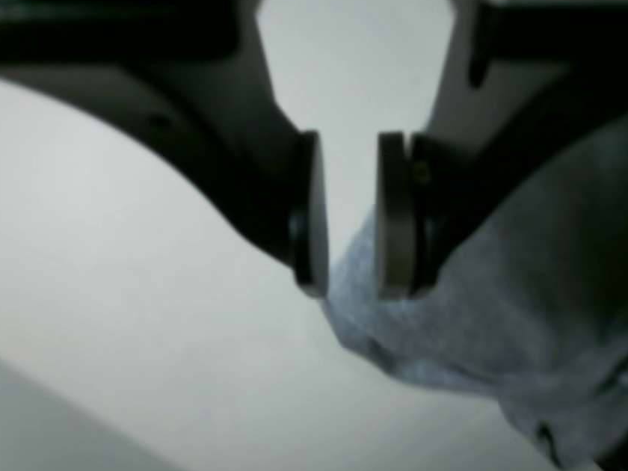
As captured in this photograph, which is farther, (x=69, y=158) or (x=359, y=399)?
(x=359, y=399)

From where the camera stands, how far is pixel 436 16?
0.22 meters

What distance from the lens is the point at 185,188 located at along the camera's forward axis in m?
0.27

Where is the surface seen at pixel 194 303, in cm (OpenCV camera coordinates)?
(-8.9, 5.1, 31.2)

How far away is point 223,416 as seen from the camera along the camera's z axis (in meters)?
0.36

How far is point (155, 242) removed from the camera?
0.958ft

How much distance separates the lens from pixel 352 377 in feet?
1.10

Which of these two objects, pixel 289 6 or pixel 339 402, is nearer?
pixel 289 6

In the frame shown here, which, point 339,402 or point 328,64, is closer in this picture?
point 328,64

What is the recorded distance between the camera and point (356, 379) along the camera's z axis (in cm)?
33.6

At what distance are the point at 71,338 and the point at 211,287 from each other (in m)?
0.12

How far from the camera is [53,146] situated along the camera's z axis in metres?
0.27

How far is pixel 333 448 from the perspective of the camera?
0.37m

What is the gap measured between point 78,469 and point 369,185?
369 millimetres

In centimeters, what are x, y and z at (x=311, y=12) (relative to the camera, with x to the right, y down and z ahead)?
(-0.1, -12.3, 22.5)

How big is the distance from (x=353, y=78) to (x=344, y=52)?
1.4 cm

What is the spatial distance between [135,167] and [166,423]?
0.736ft

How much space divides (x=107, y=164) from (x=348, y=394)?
9.92 inches

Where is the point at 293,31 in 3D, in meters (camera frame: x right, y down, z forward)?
(-0.011, -0.115, 0.230)

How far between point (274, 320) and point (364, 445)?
0.518 feet

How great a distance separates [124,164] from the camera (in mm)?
270
